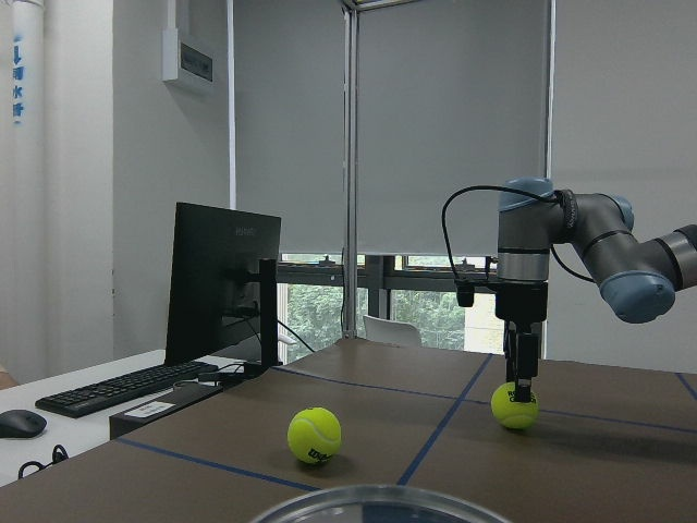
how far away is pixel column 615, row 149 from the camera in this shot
Its depth is about 220.8 cm.

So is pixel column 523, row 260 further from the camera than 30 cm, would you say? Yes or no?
yes

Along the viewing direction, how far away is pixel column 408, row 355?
Its depth is about 121.5 cm.

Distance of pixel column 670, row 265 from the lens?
Maybe 64.6 cm.

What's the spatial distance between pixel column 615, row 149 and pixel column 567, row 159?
approx 19.5 cm

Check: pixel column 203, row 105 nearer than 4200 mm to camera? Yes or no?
yes

